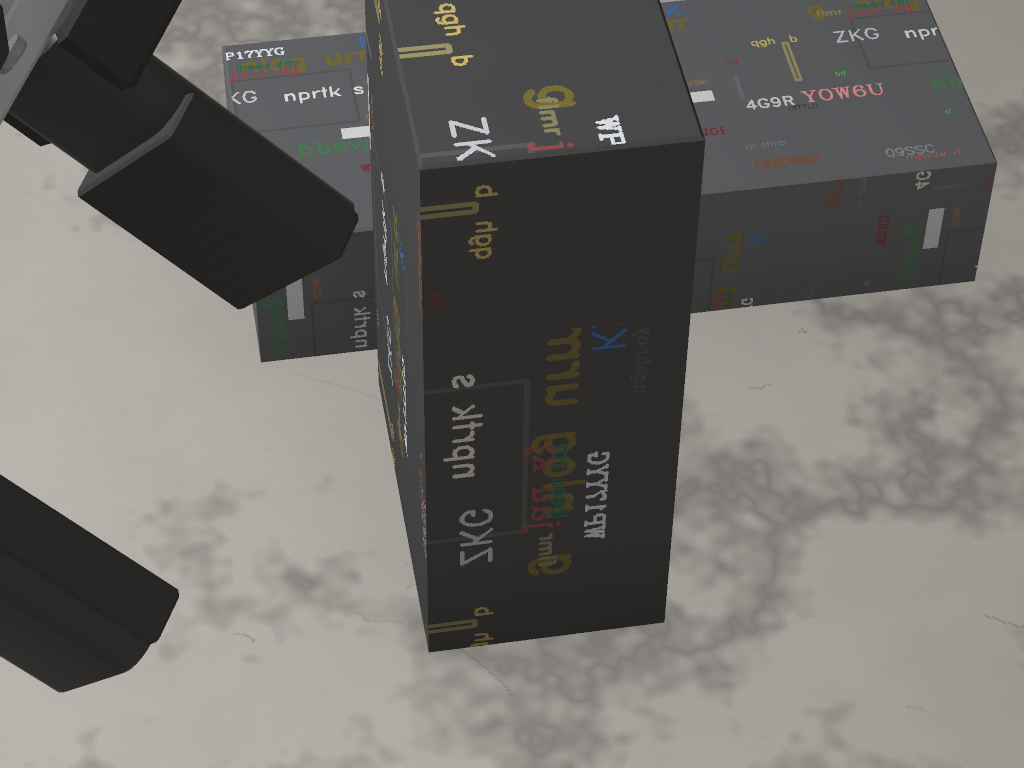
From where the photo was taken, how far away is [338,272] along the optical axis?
727mm

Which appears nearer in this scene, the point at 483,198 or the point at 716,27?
the point at 483,198

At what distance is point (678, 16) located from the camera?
779mm

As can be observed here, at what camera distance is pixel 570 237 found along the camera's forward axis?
580 millimetres

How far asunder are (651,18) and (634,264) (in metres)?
0.055

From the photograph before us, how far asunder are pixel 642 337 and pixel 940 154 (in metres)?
0.168

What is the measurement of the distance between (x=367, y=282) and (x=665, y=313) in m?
0.149

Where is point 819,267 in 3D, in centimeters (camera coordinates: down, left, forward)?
(-3.3, -8.7, 75.7)

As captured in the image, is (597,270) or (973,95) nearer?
(597,270)

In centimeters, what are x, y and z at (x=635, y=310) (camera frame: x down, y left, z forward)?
(-1.6, -2.8, 60.0)

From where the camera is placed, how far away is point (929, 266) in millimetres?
764

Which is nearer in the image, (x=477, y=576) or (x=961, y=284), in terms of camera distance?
(x=477, y=576)

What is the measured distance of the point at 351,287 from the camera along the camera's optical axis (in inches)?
28.80

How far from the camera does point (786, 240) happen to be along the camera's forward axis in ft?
2.450

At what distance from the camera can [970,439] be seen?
2.399ft

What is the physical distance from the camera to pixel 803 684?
2.210 ft
